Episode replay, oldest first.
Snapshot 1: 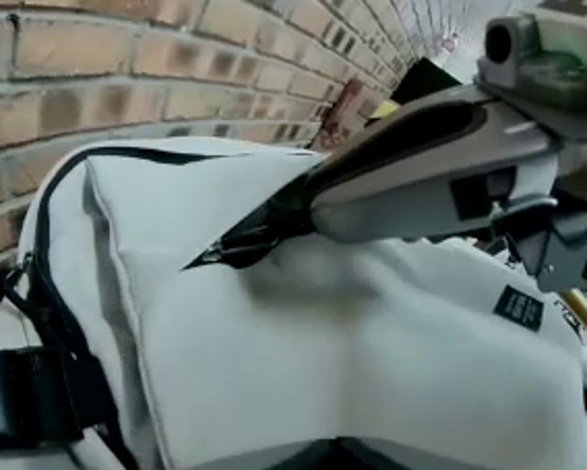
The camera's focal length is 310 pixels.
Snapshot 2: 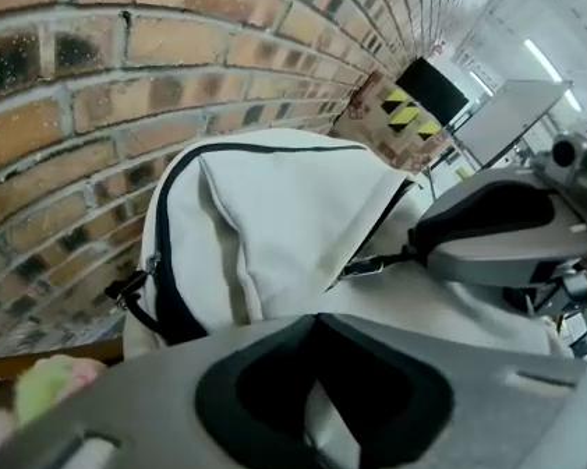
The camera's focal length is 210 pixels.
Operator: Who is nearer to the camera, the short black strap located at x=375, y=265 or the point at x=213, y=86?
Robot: the short black strap located at x=375, y=265
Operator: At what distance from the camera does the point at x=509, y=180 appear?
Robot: about 0.097 m
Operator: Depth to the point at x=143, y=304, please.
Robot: about 0.109 m
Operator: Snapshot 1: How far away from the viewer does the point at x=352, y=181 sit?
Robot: about 0.130 m
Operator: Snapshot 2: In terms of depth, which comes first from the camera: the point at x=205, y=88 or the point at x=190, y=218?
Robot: the point at x=190, y=218
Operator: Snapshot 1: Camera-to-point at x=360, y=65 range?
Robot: about 0.825 m
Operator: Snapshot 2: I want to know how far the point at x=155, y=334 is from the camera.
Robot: about 0.101 m
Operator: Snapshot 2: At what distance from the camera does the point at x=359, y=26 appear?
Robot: about 0.321 m
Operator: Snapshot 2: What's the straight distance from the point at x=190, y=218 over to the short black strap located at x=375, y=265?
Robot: about 0.123 m
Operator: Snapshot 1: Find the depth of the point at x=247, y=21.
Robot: about 0.398 m
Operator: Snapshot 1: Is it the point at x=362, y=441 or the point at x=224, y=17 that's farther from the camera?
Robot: the point at x=224, y=17
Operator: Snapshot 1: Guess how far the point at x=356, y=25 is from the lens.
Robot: about 0.644 m
